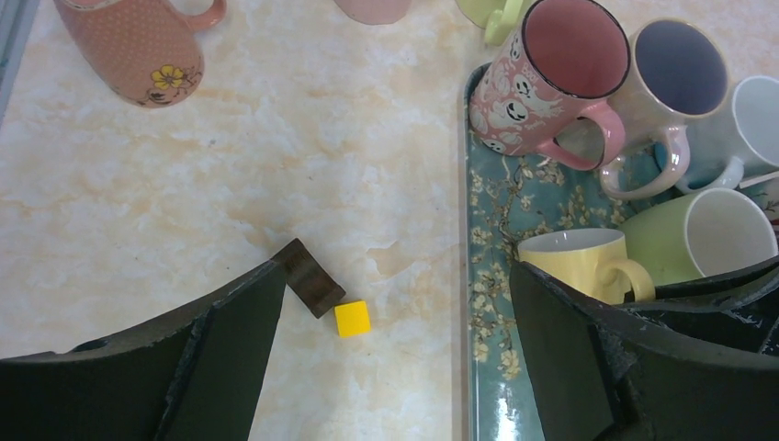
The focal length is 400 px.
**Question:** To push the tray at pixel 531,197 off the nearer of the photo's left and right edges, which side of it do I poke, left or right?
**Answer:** Left.

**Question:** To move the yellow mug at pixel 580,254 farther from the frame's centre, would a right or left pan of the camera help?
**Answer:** Left.

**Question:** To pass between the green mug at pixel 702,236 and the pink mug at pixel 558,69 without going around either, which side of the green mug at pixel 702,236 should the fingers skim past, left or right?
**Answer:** Left.

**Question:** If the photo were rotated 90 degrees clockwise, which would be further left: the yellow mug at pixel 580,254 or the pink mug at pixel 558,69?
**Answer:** The yellow mug.

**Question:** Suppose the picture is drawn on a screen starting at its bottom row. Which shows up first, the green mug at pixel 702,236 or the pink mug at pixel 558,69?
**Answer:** The green mug.

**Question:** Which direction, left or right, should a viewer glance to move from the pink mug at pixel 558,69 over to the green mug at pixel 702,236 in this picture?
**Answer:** Right.

